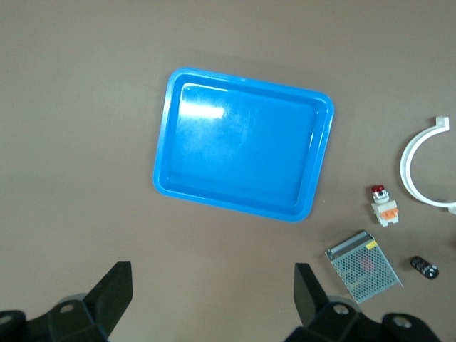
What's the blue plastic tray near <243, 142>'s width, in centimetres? About 33.2 centimetres, judging by the image.
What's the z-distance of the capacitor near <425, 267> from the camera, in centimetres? 55.0 centimetres.
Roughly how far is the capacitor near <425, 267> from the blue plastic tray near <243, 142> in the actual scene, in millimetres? Just about 446 millimetres.
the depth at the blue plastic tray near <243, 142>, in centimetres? Maybe 58.3 centimetres.
